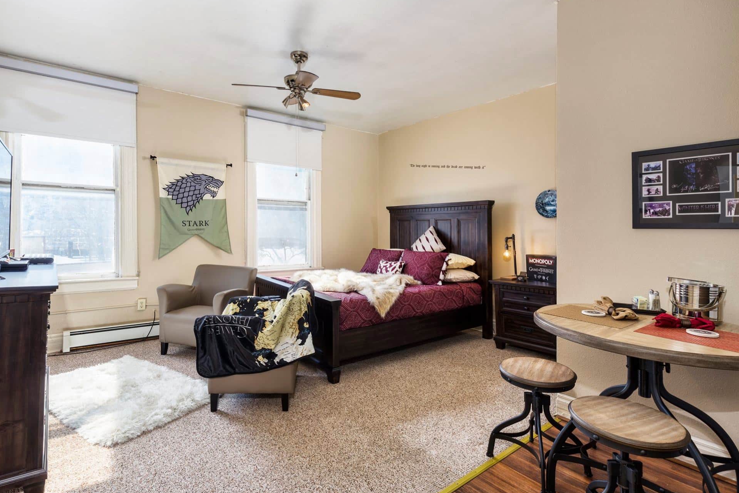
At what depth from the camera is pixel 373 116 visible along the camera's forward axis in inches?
204

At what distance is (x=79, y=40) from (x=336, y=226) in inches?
137

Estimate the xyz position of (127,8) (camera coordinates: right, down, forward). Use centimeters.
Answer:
(-172, -169, 265)

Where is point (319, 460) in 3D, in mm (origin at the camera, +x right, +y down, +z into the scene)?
(-264, 1123, 1980)

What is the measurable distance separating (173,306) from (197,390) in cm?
122

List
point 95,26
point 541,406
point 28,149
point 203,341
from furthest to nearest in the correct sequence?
point 28,149 > point 95,26 > point 203,341 > point 541,406

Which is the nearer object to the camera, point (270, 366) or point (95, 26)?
point (270, 366)

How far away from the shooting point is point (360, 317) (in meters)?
3.22

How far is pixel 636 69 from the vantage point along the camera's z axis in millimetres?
2227

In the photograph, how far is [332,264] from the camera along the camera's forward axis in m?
5.61

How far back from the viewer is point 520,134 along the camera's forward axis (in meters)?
4.31

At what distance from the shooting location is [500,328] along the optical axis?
3.94 m

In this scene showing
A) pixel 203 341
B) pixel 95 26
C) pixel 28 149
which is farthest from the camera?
pixel 28 149

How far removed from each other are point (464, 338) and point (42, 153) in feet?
15.5

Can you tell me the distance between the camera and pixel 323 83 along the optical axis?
3.99 meters

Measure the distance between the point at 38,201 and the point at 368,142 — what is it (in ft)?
13.7

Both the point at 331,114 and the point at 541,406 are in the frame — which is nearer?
the point at 541,406

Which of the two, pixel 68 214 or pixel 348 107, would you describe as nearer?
pixel 68 214

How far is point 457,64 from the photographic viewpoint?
11.7 feet

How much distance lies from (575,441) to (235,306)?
2.30m

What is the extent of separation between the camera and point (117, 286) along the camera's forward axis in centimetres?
393

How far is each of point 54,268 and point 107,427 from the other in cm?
120

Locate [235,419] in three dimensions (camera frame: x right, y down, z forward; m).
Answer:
(-0.86, 1.11, 2.40)
